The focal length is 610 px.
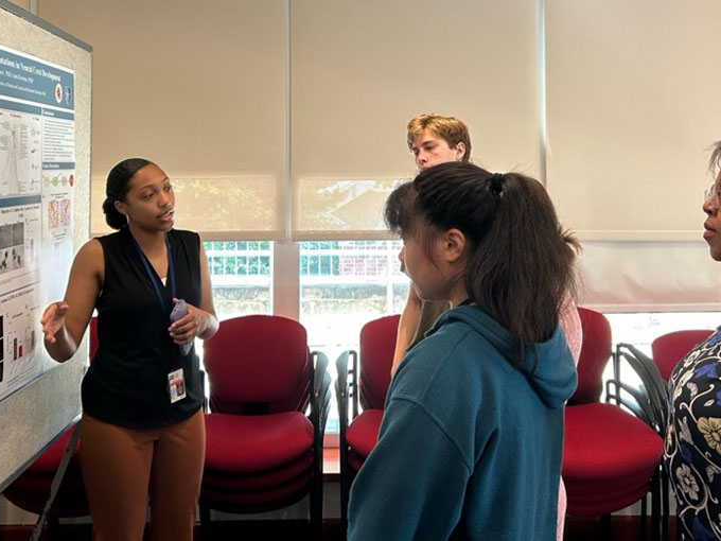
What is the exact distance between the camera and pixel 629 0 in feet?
10.1

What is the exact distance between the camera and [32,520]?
2.90 metres

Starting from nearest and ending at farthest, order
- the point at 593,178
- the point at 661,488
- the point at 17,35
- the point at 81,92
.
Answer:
the point at 17,35, the point at 81,92, the point at 661,488, the point at 593,178

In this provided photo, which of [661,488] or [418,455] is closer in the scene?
[418,455]

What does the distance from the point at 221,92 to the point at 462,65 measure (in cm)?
120

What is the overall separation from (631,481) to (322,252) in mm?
1711

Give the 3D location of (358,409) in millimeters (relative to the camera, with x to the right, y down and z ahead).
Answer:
(-8, 685, 3002)

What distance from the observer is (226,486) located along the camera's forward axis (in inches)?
94.2

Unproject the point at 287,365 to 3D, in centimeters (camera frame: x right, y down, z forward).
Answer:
(-34, 44, 285)

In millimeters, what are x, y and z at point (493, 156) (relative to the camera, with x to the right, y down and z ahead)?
(670, -574, 3087)

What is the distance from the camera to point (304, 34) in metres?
3.00

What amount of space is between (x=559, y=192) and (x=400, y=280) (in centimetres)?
91

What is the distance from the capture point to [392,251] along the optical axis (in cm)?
314

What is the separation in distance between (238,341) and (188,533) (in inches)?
41.1

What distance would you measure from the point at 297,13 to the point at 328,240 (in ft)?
3.69

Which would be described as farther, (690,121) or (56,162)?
(690,121)

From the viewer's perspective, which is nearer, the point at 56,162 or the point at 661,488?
the point at 56,162

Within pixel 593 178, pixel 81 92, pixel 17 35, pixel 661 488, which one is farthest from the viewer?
pixel 593 178

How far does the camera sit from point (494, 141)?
121 inches

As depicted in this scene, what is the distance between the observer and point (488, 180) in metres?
0.91

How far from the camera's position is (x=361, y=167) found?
302 cm

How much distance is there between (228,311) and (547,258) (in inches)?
95.9

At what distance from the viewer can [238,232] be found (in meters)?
2.99
